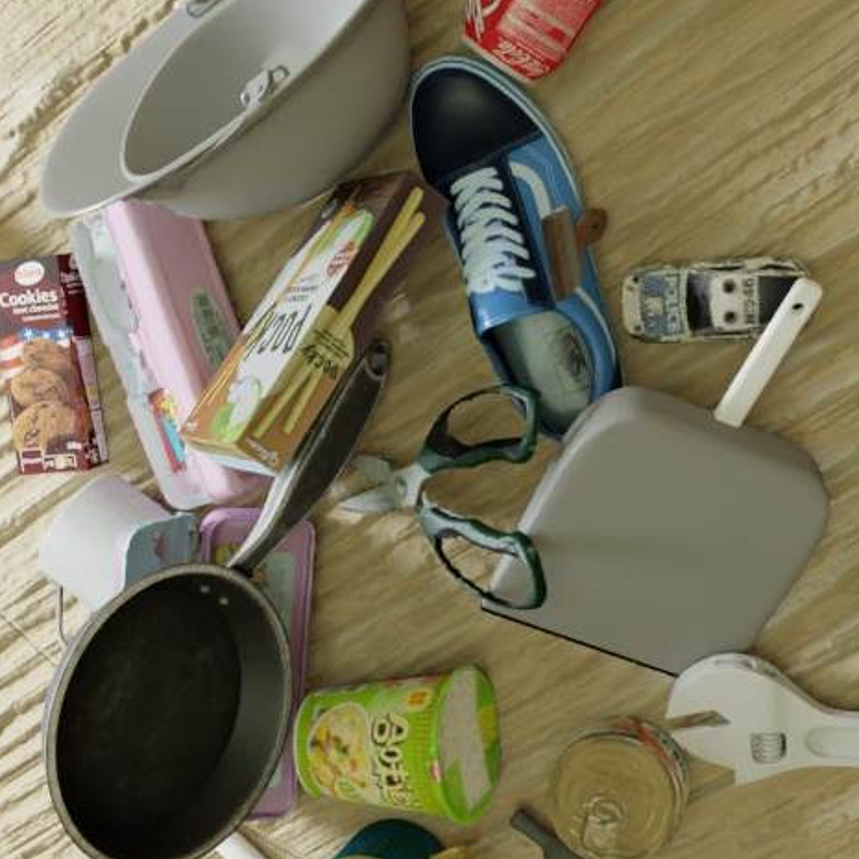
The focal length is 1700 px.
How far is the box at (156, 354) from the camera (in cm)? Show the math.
Opposite edges: (123, 201), (231, 503)
Actual size ≈ 20.3 cm
Apparent size = √((231 - 123)² + (503 - 201)²) = 321 px
Distance from the camera = focal length × actual size / apparent size = 1700 × 20.3 / 321 = 107.5 cm
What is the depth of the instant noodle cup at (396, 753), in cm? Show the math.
Opposite edges: (292, 752), (501, 752)
Actual size ≈ 13.2 cm
Apparent size = 501 - 292 = 209 px
Distance from the camera = focal length × actual size / apparent size = 1700 × 13.2 / 209 = 107.4 cm
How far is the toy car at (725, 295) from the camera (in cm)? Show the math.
Opposite edges: (622, 285), (808, 275)
Actual size ≈ 10.9 cm
Apparent size = √((808 - 622)² + (285 - 275)²) = 186 px
Distance from the camera = focal length × actual size / apparent size = 1700 × 10.9 / 186 = 99.6 cm
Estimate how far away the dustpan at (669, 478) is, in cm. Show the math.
Opposite edges: (798, 279), (608, 654)
Actual size ≈ 24.1 cm
Apparent size = √((798 - 608)² + (654 - 279)²) = 420 px
Distance from the camera = focal length × actual size / apparent size = 1700 × 24.1 / 420 = 97.5 cm
